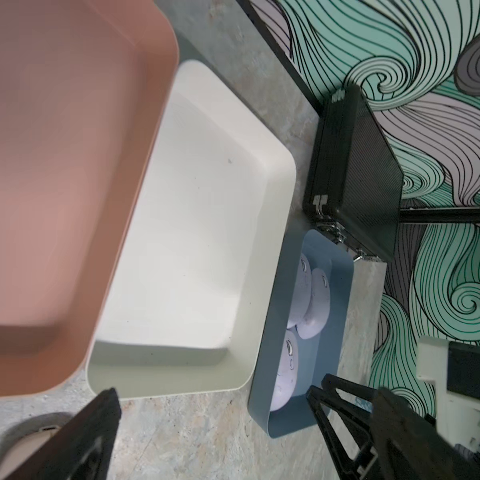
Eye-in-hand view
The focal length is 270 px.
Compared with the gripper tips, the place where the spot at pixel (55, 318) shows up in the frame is higher.
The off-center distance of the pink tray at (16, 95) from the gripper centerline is 15.2 cm to the left.
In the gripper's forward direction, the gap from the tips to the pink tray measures 14.0 cm.
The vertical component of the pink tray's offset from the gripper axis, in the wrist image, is 9.1 cm up.
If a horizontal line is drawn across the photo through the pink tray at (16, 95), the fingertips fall below it.
